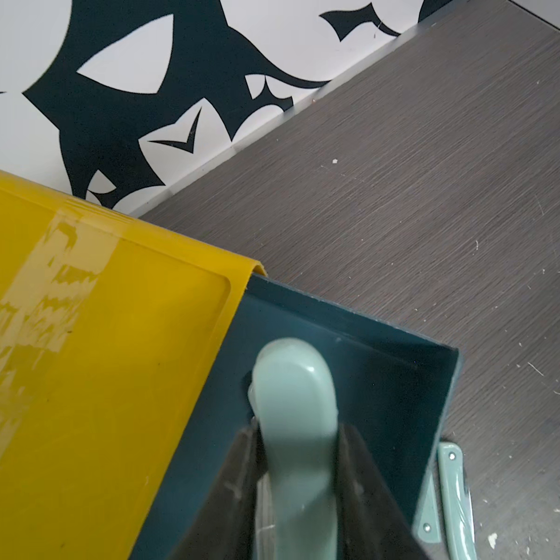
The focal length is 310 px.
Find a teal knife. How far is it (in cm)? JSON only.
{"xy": [293, 397], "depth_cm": 8.1}
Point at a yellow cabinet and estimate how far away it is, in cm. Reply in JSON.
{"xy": [29, 363], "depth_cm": 15.1}
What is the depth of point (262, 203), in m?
0.44
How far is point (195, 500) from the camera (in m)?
0.18
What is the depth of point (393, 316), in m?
0.36
